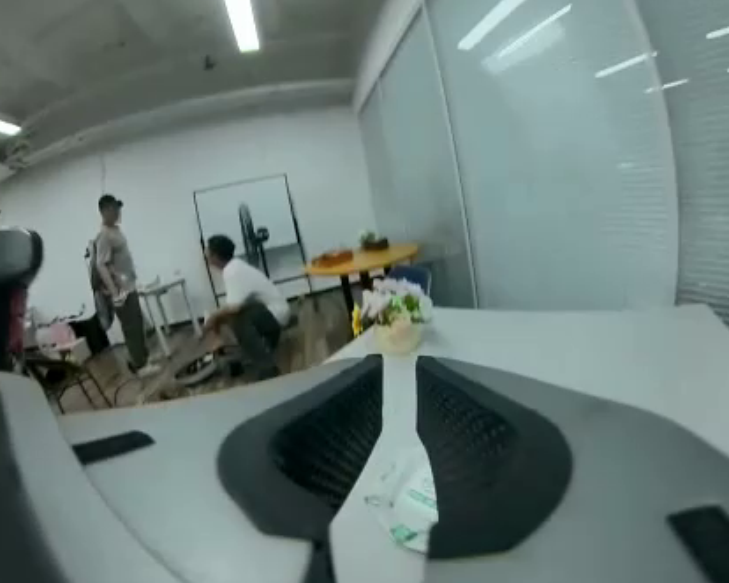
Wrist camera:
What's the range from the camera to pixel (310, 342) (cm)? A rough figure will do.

That's 278cm.

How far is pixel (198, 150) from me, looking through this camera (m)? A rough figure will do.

It's roughly 3.17m from the lens.

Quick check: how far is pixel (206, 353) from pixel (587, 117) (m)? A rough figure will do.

About 3.16m apart.

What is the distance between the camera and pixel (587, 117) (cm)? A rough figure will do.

Pixel (587, 117) sits about 55cm away.

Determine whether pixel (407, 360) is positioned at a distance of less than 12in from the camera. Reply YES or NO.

NO

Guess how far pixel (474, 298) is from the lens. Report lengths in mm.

1692mm or so.

